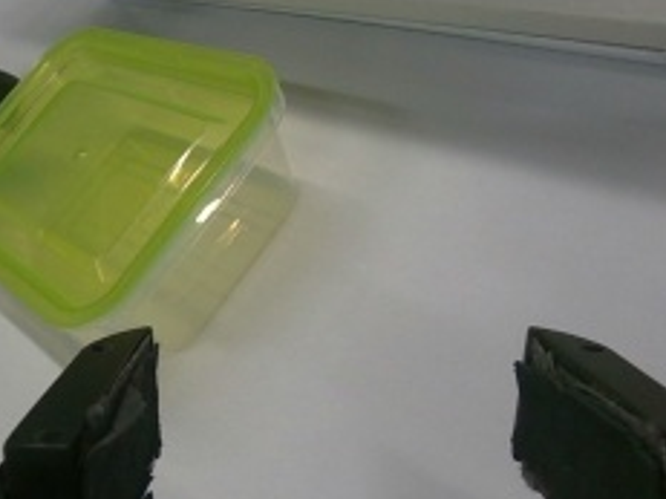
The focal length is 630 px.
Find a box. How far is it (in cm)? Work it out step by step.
Position in the image: (113, 197)
Edge pixels: (25, 304), (238, 53)
Size in the image = sqrt((238 - 25)^2 + (304 - 53)^2) = 329 px
True size ≈ 10.8 cm
Depth = focal length * true size / size in the image = 630 * 10.8 / 329 = 20.7 cm
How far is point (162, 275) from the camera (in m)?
0.189
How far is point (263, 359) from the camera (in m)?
0.214
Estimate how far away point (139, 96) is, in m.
0.233
